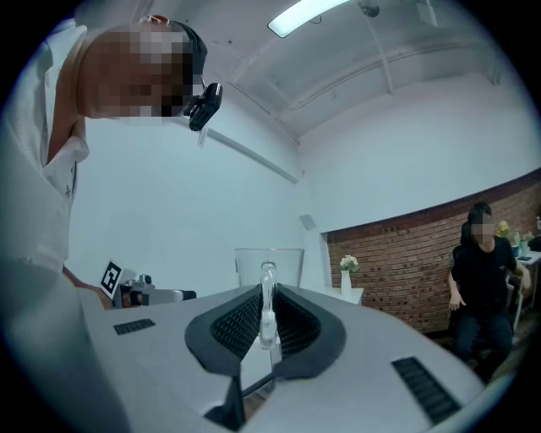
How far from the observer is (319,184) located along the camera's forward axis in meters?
1.660

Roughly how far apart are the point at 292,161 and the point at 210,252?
155.8cm

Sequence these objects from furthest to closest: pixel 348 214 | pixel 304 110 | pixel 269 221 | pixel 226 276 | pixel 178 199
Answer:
pixel 304 110
pixel 348 214
pixel 269 221
pixel 226 276
pixel 178 199

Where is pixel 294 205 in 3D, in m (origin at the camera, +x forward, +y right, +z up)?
(1.556, 0.298, 0.141)

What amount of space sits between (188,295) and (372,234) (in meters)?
1.679

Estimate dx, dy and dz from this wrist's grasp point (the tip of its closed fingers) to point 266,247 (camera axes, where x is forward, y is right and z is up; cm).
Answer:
(96.4, -2.6, -21.1)

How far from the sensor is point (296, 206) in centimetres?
158.2

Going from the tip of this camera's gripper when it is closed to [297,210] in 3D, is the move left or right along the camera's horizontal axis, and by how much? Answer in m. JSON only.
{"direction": "right", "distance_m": 0.339}

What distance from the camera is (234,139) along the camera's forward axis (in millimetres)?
1020

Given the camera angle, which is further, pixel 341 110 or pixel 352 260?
pixel 341 110

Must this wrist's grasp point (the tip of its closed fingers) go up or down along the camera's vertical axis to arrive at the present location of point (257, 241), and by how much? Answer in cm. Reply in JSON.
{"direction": "down", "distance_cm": 14.9}

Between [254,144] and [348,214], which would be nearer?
[254,144]

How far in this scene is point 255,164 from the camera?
4.049ft

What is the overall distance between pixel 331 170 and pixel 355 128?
0.716 m

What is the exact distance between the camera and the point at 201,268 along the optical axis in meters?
0.666

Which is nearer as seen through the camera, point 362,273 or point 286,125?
point 362,273

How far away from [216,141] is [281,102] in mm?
1427

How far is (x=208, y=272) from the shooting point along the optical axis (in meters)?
0.688

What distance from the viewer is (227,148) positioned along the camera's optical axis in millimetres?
1020

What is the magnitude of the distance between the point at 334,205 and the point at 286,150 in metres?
0.989

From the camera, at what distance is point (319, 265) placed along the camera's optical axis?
142.0 cm

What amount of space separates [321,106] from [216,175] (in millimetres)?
1836

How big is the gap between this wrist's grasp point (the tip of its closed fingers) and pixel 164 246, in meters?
0.721

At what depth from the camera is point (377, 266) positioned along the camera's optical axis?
111.7 centimetres

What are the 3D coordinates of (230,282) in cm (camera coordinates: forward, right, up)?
(76.6, -26.4, -43.2)

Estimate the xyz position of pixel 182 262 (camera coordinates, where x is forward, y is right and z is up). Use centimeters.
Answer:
(59.9, -48.7, -25.4)

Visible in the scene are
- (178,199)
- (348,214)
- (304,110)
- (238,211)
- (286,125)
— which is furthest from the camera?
(286,125)
